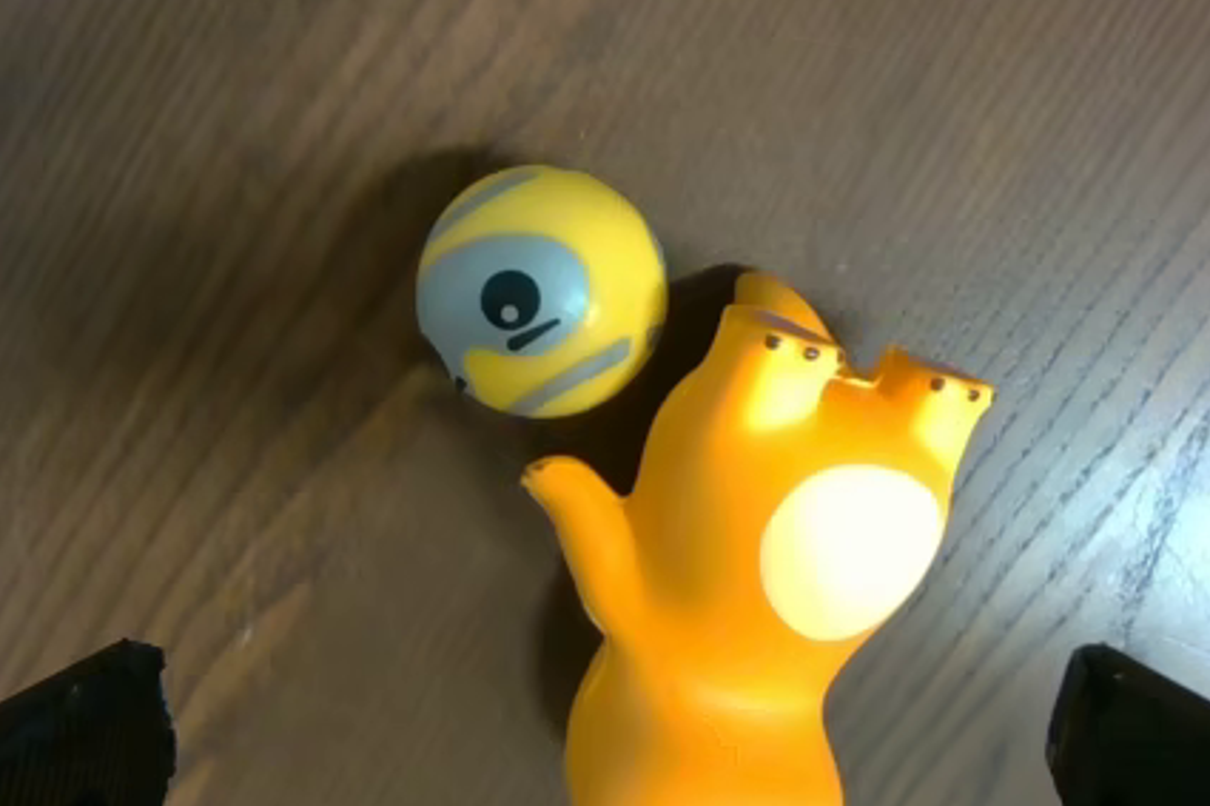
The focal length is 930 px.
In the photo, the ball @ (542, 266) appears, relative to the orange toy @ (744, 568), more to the left.
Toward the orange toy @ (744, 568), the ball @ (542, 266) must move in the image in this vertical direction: down.
